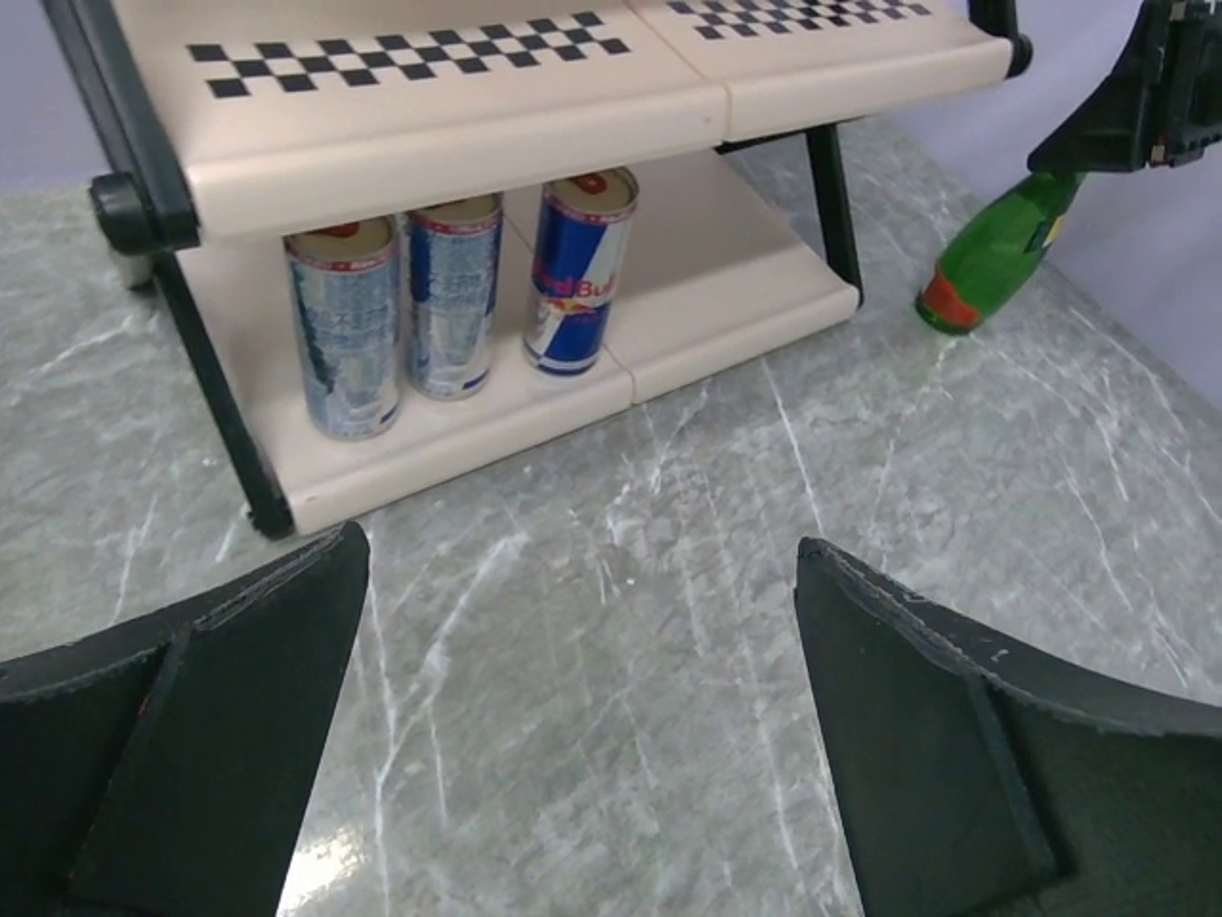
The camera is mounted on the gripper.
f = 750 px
How wide should I open the fingers to get around the bottle at pixel [999, 249]?

6.2 cm

what's the real distance the cream board at pixel [722, 285] to the bottle at pixel [999, 249]

22.0 cm

How far into the scene is the cream board at pixel [722, 285], counting from the camera?

58.2 cm

